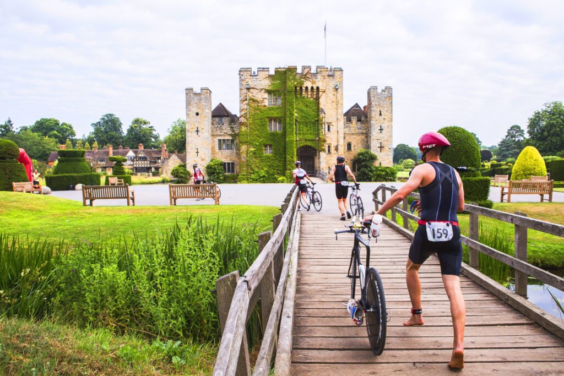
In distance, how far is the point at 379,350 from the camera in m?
3.16

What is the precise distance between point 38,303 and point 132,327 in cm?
143

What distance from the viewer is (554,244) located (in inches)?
382

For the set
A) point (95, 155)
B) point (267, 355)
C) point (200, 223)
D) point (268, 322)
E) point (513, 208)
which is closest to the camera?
point (267, 355)

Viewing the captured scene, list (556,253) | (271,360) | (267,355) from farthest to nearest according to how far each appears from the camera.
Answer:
(556,253) > (271,360) > (267,355)

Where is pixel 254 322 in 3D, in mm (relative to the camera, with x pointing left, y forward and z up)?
(304, 4285, -1502)

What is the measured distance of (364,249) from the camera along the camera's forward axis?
24.4 ft

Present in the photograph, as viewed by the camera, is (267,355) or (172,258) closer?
(267,355)

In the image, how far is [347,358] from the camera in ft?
10.8

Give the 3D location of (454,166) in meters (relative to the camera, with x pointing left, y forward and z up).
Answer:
(-5.90, 13.20, 0.74)

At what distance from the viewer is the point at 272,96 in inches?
1555

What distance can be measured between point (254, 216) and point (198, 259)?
6669 millimetres

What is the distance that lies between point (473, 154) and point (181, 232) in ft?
36.4

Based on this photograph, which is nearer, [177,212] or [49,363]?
[49,363]

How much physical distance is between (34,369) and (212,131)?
38971 mm

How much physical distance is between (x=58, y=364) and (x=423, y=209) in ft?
11.6

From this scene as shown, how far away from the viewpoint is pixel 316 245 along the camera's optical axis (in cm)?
780

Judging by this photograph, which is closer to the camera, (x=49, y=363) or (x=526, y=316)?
(x=49, y=363)

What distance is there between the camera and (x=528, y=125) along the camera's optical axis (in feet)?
186

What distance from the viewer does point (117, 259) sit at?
5.21 meters

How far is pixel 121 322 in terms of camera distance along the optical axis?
189 inches

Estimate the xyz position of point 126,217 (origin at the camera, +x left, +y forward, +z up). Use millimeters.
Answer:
(4775, 11812, -913)

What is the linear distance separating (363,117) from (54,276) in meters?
39.9
